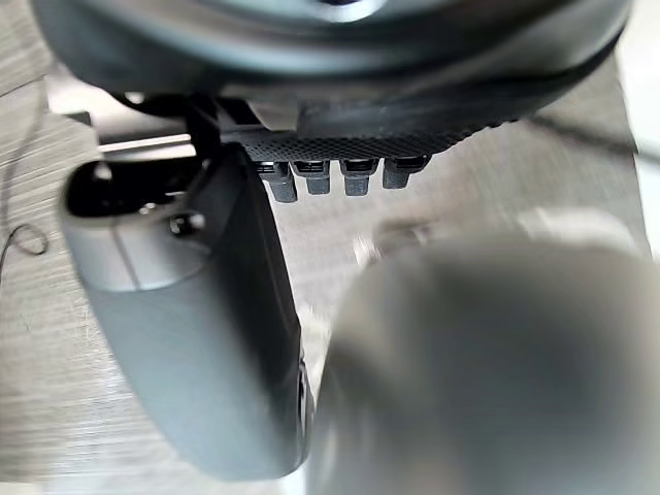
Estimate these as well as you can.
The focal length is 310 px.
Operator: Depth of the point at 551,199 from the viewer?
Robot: Looks like 56.5 centimeters.
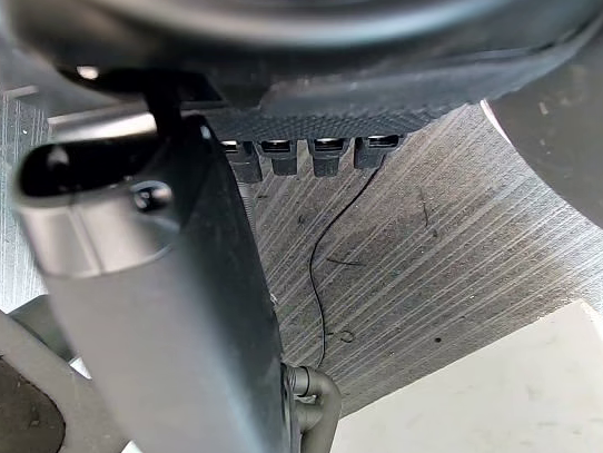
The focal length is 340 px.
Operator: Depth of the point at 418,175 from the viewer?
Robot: Looks like 59.9 centimeters.
